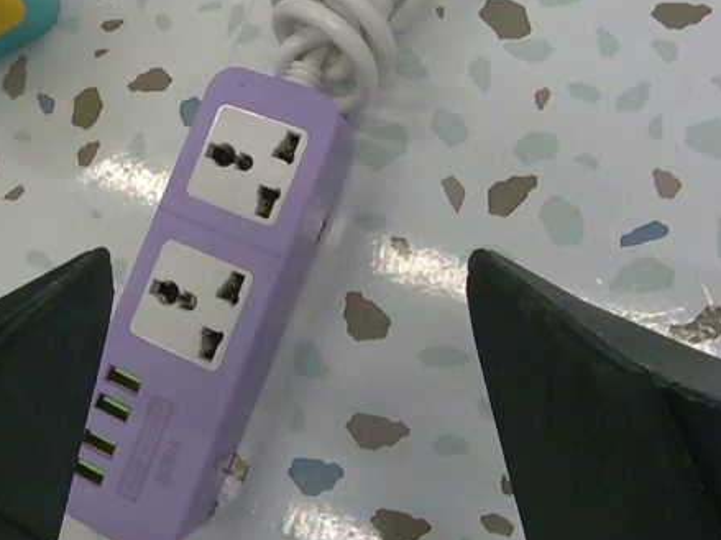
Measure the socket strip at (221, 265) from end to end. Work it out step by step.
Physical size ≈ 15.6 cm
Edges: (113, 539), (293, 84)
Size in pixels = √((293 - 113)² + (539 - 84)²) = 489 px
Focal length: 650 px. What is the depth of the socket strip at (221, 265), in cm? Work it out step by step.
Depth = focal length × physical size / size in pixels = 650 × 15.6 / 489 = 20.7 cm
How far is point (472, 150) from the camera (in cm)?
23.9
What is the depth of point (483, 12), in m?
0.25
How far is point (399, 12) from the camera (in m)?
0.24
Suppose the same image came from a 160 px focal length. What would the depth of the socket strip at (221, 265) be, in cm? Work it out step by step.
Depth = focal length × physical size / size in pixels = 160 × 15.6 / 489 = 5.1 cm
